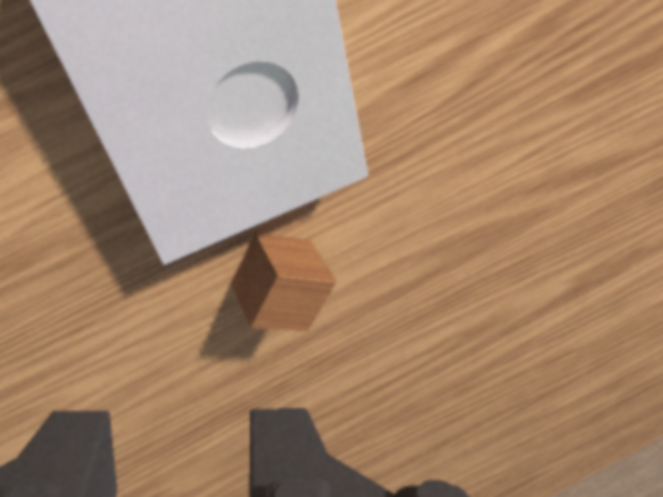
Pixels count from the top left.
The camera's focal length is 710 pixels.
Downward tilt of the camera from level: 42 degrees
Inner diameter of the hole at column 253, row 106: 40 millimetres
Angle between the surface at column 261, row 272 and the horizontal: 90 degrees
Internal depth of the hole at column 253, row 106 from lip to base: 5 millimetres
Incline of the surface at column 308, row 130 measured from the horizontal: 0 degrees
